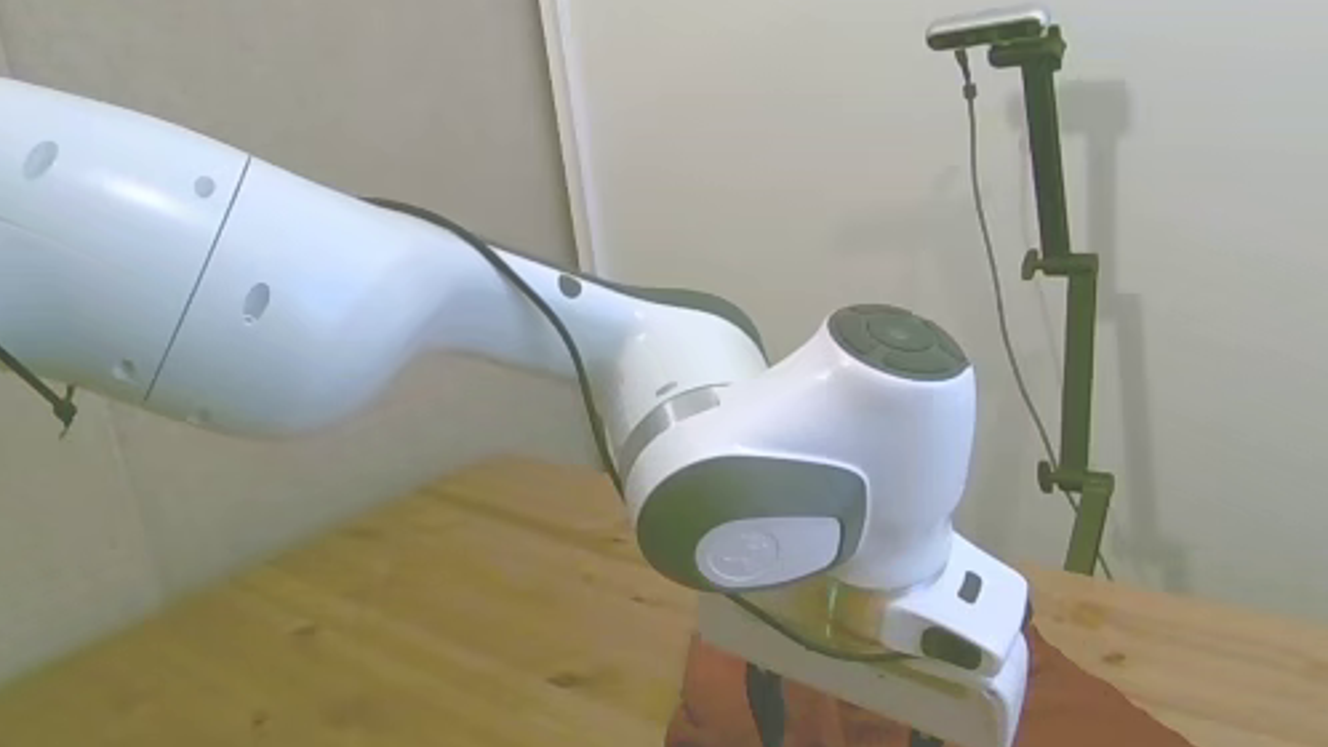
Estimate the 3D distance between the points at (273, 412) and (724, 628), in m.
0.343
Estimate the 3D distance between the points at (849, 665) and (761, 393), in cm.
20.8
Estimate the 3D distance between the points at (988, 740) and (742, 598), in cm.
15.5
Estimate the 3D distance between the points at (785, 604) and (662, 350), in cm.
17.4
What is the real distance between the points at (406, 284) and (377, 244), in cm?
2.0
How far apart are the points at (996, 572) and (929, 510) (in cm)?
9.3
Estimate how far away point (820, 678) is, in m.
0.626
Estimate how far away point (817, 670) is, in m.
0.624
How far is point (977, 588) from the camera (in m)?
0.561
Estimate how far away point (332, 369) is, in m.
0.401
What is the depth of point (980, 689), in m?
0.567
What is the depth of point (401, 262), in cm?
42.6
